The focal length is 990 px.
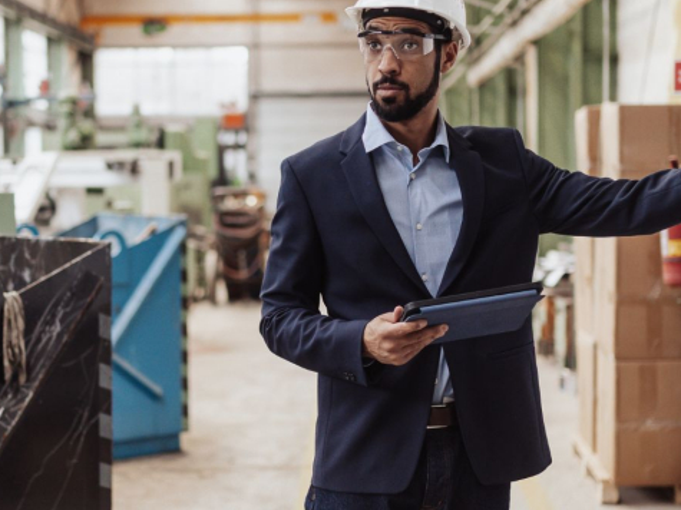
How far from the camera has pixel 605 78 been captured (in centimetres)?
826

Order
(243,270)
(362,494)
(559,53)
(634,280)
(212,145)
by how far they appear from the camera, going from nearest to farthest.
(362,494), (634,280), (559,53), (243,270), (212,145)

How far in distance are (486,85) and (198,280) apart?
489cm

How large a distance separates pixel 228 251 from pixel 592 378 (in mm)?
8971

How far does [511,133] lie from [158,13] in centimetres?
2246

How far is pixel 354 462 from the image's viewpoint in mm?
1938

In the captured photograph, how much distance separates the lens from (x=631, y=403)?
192 inches

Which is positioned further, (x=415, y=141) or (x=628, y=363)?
(x=628, y=363)

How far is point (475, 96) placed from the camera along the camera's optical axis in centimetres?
1330

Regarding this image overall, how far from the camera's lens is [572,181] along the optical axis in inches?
83.6

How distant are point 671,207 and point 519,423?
54cm

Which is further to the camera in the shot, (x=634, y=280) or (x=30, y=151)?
(x=30, y=151)

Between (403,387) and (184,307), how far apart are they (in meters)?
4.67

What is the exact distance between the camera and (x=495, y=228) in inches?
80.2

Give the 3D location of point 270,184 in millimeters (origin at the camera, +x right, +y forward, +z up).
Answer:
(-1653, 23255, 1677)

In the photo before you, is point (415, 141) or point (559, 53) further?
point (559, 53)

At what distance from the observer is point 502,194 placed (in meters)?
2.06

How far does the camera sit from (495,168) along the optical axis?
2.10 m

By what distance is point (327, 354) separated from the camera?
183 cm

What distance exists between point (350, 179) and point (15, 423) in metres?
1.37

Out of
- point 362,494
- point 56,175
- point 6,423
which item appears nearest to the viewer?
point 362,494

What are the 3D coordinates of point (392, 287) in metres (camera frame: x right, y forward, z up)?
(0.10, 1.94, -0.06)

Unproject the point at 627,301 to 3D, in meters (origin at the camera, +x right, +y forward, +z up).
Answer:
(1.42, 4.85, -0.23)
